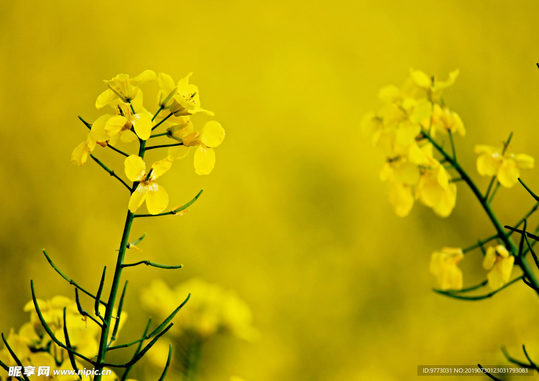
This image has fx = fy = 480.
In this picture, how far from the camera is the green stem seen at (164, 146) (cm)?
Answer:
About 19 cm.
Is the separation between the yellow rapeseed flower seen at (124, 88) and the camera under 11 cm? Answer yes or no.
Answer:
No.
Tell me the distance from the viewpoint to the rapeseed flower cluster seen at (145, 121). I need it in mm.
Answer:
About 182 mm.
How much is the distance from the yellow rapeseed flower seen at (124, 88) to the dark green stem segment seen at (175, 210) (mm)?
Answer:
About 54 mm.
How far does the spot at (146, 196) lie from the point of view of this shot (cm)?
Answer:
About 18 cm.
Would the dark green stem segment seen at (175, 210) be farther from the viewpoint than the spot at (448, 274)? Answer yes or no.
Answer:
No.
